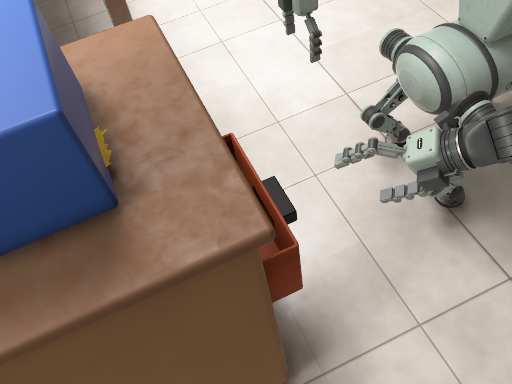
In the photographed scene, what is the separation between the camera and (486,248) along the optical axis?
4.576 feet

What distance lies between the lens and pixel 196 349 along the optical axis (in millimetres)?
837

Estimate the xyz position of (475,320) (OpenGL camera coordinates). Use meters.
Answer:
(0.595, -0.348, -1.274)

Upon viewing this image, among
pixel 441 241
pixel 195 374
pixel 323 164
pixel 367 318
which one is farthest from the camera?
pixel 323 164

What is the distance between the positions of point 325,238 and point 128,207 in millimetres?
914

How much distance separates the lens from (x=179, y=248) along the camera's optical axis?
619mm

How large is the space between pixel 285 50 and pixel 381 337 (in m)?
1.305

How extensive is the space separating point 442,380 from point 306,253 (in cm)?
50.4

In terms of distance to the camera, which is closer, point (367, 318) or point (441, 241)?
point (367, 318)

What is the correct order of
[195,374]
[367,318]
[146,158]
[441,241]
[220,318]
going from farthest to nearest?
[441,241]
[367,318]
[195,374]
[220,318]
[146,158]

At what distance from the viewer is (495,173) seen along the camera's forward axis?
1.548m

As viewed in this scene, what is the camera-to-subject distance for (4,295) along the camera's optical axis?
61.0cm

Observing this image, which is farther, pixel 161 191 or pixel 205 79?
pixel 205 79

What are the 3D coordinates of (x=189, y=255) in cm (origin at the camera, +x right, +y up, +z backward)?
(-8.6, -8.3, -61.1)

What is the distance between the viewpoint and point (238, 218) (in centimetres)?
63.6

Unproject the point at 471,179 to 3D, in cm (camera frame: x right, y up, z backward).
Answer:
(70.9, 4.1, -154.6)

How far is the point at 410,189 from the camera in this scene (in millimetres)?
786

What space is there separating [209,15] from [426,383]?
186.8 cm

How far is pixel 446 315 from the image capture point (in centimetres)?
129.2

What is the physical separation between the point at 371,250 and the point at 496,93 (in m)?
0.556

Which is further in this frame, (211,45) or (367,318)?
(211,45)

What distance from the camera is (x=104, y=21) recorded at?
2388 mm

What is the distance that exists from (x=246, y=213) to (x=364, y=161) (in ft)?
3.572
